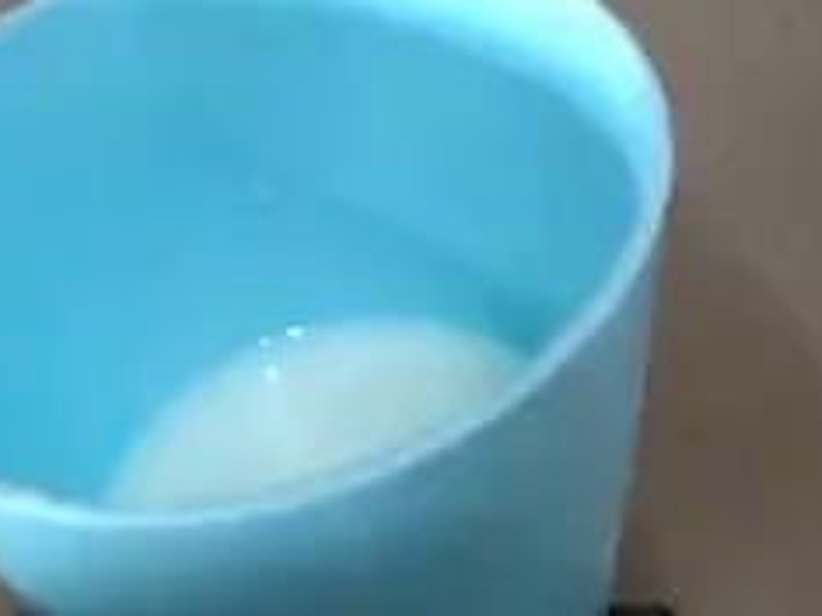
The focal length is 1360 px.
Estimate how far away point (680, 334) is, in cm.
20.8
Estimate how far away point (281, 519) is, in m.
0.097
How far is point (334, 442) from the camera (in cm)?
16.9
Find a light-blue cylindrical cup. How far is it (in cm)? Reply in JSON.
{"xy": [271, 341], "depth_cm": 17.8}
